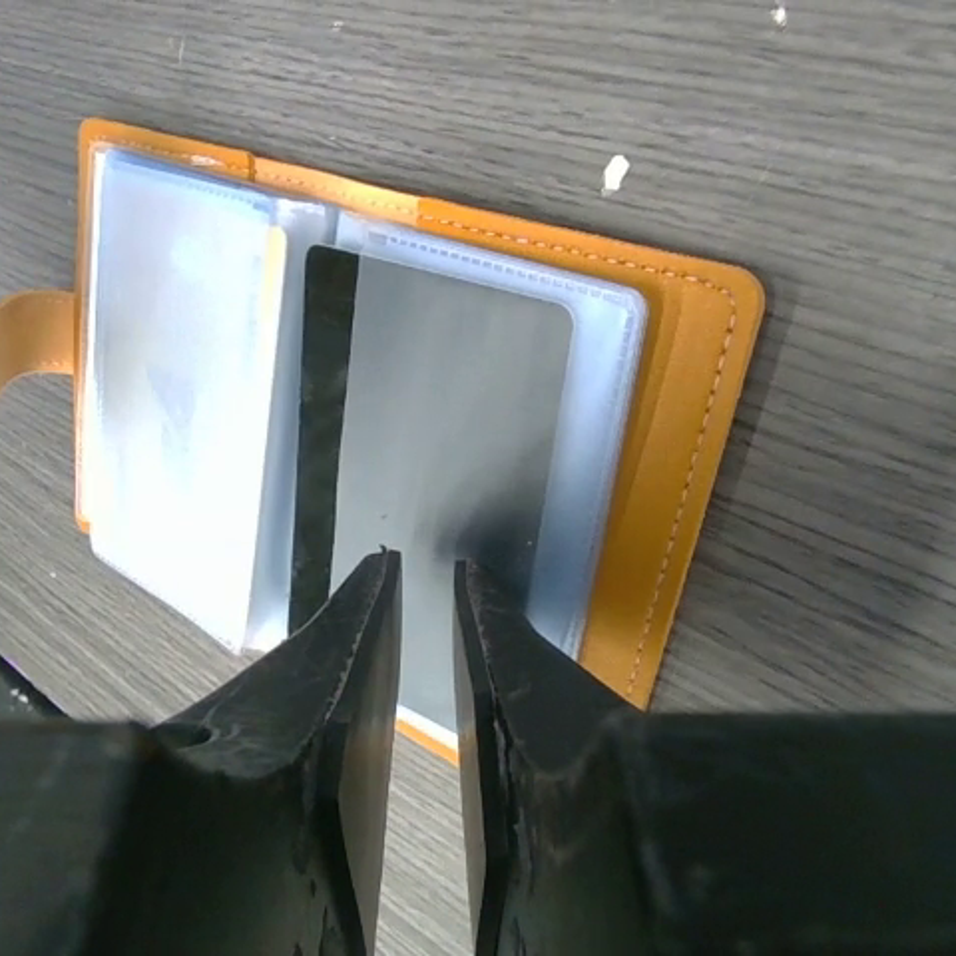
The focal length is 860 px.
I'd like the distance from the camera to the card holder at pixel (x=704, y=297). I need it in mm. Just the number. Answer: 123
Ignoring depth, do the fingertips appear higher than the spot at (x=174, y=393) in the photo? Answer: no
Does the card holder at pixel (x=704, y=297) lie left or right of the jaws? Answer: right
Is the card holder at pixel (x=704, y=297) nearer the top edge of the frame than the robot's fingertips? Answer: yes
